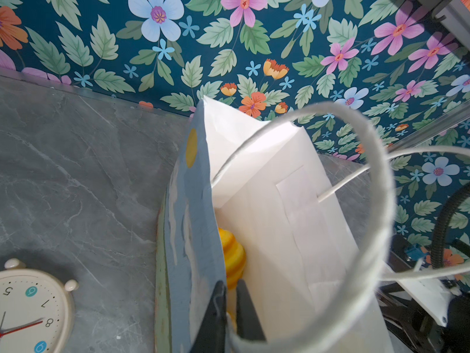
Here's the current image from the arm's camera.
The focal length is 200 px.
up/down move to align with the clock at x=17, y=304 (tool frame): down by 13 cm
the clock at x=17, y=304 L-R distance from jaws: left by 25 cm
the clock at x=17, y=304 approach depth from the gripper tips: 8 cm
